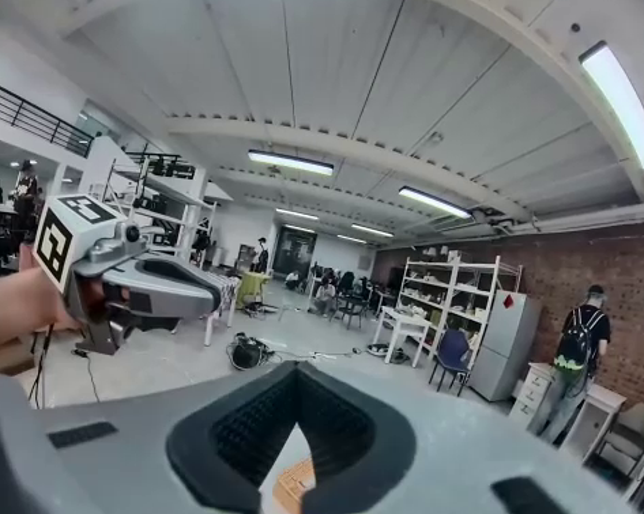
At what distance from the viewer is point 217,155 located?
11.611ft

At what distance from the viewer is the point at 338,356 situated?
2945 mm

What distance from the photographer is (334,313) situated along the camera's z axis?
198.77 inches

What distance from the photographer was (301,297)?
6.205 metres

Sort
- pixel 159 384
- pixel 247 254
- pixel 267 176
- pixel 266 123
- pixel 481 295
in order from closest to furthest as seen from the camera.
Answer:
pixel 159 384 < pixel 266 123 < pixel 481 295 < pixel 267 176 < pixel 247 254

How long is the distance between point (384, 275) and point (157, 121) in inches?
246.33

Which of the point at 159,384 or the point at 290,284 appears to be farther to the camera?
the point at 290,284

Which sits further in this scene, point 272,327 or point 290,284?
point 290,284

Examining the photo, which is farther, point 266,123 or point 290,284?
point 290,284

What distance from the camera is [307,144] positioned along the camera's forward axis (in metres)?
2.425

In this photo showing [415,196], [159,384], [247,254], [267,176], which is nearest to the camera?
[159,384]

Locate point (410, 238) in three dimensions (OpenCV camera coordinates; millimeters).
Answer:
(2572, -533, 5780)

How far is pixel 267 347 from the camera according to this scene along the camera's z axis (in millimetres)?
2498

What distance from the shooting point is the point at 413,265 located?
554.7 centimetres

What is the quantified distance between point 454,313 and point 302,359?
309.0 centimetres

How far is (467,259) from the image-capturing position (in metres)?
3.756

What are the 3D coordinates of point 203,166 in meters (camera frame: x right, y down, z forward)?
(-2.387, -1.887, 3.579)

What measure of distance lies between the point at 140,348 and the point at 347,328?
395.6cm

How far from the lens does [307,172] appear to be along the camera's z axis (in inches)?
149.30

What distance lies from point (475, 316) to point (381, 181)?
8.988 feet

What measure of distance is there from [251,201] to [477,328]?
5.972 m

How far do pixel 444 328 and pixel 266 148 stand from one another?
4.634 meters

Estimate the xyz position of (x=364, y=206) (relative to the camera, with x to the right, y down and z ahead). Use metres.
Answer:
(0.989, -1.182, 4.683)
